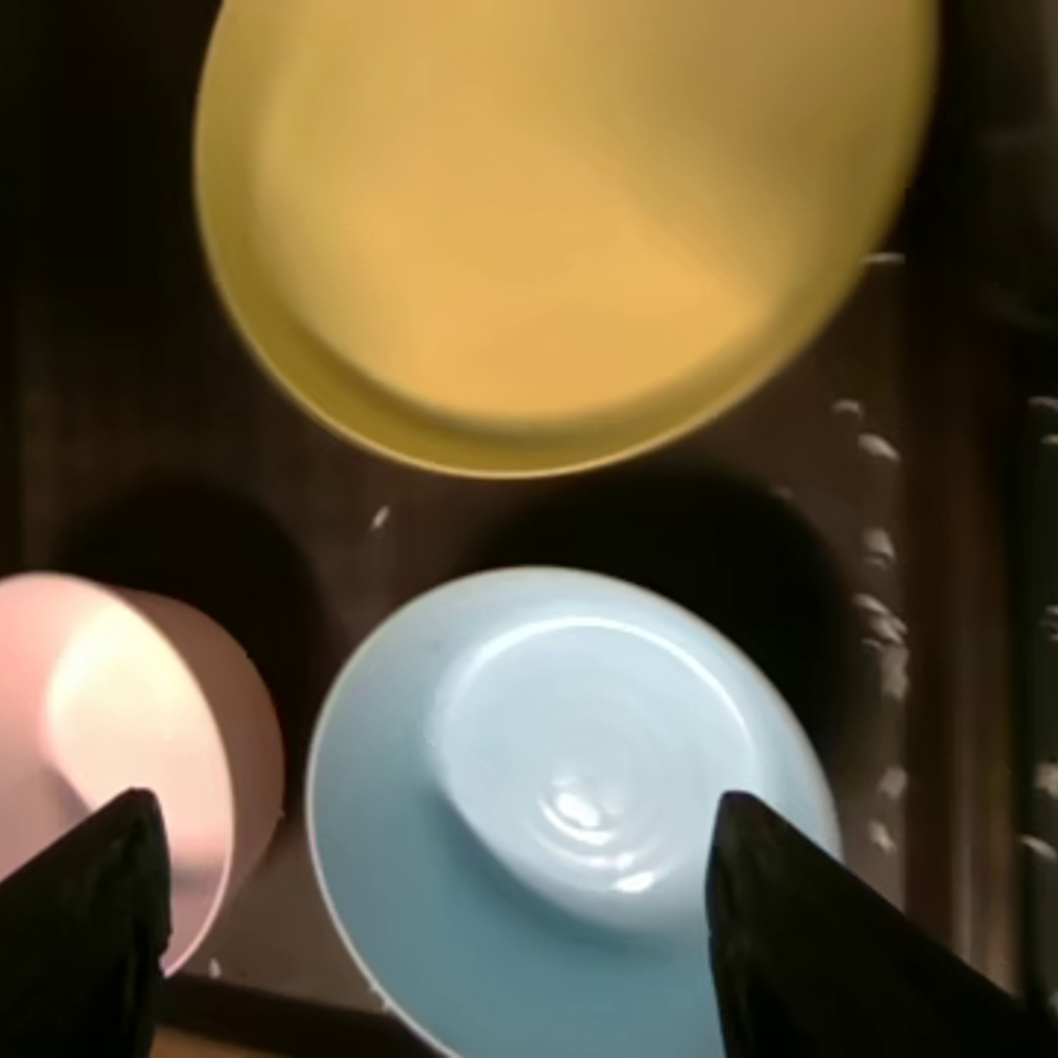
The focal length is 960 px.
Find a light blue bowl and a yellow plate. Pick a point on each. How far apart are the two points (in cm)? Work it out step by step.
Light blue bowl: pixel (548, 721), depth ≈ 25.2 cm
Yellow plate: pixel (712, 116), depth ≈ 23.1 cm
Gap across the image ≈ 15.6 cm
Depth gap = 25.2 − 23.1 = 2.1 cm
Straight-line distance = √(gap across the image² + depth gap²) = √(15.6² + 2.1²) = 15.7 cm
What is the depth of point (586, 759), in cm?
24.9
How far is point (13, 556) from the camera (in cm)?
32.6
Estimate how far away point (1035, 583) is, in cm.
21.1
